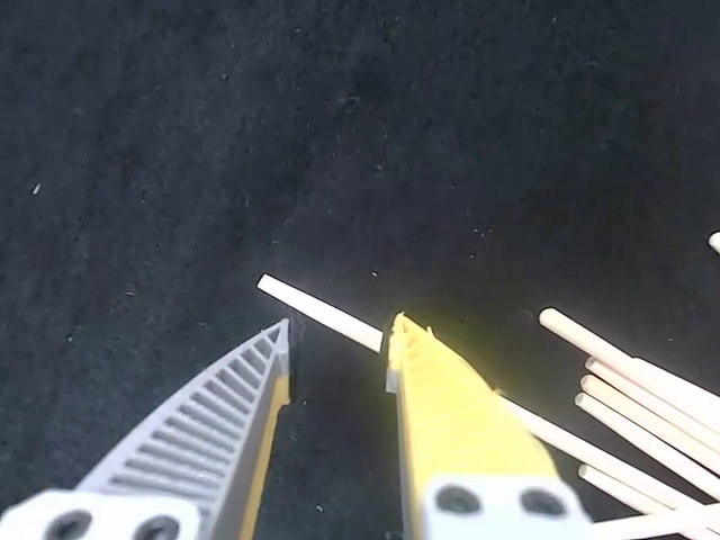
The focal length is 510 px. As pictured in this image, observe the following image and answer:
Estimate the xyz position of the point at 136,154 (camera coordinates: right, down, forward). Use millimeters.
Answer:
(-61, -31, 148)

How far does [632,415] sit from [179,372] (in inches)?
5.30

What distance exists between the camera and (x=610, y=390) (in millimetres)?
153

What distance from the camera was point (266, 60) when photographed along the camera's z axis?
150 millimetres

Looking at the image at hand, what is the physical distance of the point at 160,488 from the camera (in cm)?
7.5

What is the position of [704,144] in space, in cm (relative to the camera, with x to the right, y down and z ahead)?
(10.9, -3.6, 15.6)

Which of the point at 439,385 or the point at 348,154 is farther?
the point at 348,154

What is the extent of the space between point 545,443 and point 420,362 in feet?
0.208

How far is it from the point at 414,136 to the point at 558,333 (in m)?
0.073

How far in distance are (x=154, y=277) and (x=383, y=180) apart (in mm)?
72

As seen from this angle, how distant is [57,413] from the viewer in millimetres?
148

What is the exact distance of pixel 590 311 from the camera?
0.154m

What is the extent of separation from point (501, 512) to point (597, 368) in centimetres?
9.7

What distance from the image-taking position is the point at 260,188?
150 millimetres

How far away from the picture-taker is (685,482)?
15.5 centimetres

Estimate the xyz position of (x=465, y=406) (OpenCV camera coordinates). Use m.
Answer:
(0.023, 0.028, 0.101)

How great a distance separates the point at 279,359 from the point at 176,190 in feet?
0.212

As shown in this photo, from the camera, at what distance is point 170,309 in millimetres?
148

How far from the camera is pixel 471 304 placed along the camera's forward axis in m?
0.153

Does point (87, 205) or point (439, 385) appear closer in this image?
point (439, 385)

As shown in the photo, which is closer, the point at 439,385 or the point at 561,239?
the point at 439,385
